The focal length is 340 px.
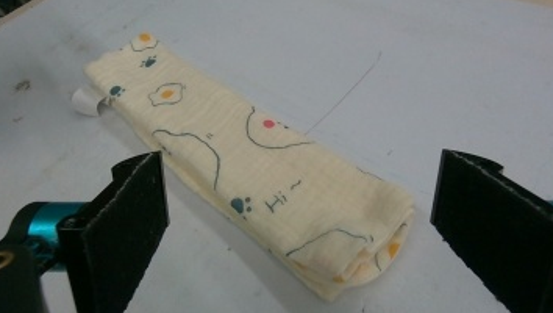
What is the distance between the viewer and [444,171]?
3.78 inches

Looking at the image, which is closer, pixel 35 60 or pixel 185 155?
pixel 185 155

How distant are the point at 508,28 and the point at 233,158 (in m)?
0.239

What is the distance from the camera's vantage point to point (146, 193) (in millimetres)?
89

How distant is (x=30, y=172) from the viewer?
0.893ft

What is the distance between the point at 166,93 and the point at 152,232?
198 millimetres

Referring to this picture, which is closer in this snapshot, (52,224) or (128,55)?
(52,224)

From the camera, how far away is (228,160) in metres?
0.213

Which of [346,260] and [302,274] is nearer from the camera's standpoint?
[346,260]

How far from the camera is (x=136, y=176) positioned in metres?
0.084

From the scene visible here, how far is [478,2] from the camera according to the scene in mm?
296

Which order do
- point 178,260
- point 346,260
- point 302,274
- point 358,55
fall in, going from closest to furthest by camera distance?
1. point 346,260
2. point 302,274
3. point 178,260
4. point 358,55

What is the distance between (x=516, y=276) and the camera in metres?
0.072

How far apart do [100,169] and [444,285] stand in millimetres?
245

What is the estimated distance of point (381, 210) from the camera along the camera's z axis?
0.180 m

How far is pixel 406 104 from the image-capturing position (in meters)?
0.245

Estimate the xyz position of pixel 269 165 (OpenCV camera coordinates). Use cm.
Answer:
(-0.4, 0.5, 20.9)

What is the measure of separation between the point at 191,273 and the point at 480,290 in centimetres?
15.3

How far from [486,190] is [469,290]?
11.6cm

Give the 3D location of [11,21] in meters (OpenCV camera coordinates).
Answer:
(-0.368, -0.188, 0.454)

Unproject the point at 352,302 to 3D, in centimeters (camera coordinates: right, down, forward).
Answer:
(3.9, 7.5, 17.5)

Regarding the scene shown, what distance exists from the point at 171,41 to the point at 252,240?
242 mm

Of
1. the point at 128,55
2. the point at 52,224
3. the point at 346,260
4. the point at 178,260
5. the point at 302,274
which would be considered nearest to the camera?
the point at 52,224
